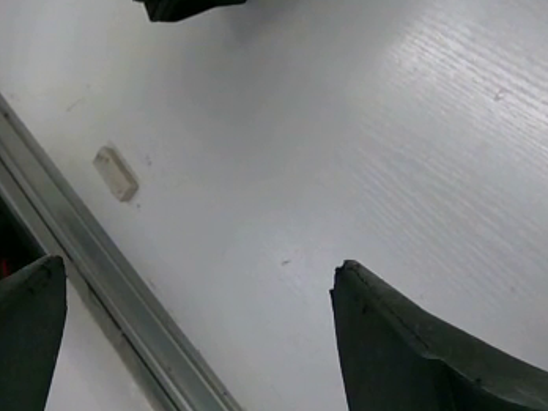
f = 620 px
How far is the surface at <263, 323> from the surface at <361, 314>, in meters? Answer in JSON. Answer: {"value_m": 0.331}
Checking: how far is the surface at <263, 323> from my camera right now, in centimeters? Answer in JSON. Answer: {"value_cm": 44.5}
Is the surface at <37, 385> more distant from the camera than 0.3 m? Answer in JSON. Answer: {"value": false}
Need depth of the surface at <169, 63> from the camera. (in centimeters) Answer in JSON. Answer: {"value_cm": 51.4}
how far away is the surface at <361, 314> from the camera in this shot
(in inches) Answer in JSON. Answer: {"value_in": 4.8}
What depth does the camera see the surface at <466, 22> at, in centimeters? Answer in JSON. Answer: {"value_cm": 36.6}
